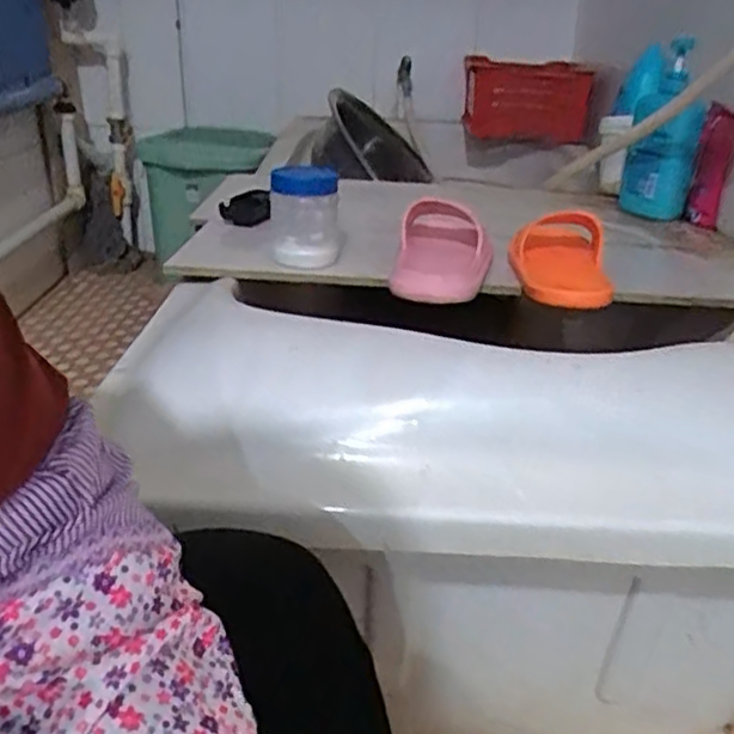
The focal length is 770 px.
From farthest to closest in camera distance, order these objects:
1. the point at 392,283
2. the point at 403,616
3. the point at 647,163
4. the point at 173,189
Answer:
the point at 173,189 > the point at 647,163 > the point at 392,283 > the point at 403,616

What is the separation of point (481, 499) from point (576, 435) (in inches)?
2.99

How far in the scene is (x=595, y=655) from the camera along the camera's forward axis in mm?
666

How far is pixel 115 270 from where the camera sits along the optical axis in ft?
6.172

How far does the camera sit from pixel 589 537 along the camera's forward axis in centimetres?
48.7

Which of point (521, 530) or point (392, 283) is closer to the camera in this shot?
point (521, 530)

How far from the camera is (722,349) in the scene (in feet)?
1.837

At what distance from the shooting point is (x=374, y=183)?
1.314 m

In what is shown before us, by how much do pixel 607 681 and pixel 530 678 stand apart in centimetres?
6.8

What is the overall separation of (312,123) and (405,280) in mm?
1106

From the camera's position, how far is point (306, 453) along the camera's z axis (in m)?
0.503

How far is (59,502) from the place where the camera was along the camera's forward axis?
27.8 centimetres

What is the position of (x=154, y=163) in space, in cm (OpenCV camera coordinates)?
(-48.8, -46.8, 177.1)

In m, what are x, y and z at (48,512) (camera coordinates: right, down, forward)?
(-0.114, 0.052, 0.276)

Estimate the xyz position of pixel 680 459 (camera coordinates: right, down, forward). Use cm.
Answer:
(20.3, 6.0, 49.9)

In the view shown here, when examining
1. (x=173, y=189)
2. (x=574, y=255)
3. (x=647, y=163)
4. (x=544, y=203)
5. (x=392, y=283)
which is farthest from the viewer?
(x=173, y=189)

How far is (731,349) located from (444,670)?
14.42 inches

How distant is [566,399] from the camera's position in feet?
1.708

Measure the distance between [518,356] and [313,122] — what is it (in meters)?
1.330

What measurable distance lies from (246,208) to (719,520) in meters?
0.643

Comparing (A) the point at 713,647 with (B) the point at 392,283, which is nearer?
(A) the point at 713,647

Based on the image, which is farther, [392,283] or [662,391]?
[392,283]

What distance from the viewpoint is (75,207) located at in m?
1.821
